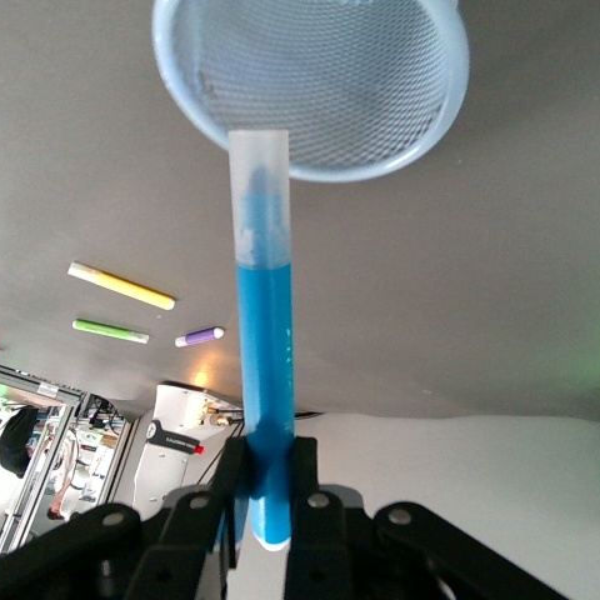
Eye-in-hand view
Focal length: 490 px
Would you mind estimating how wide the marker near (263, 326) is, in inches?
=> 0.6
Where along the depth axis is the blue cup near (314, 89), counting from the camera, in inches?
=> 6.9
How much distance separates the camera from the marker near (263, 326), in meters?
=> 0.143
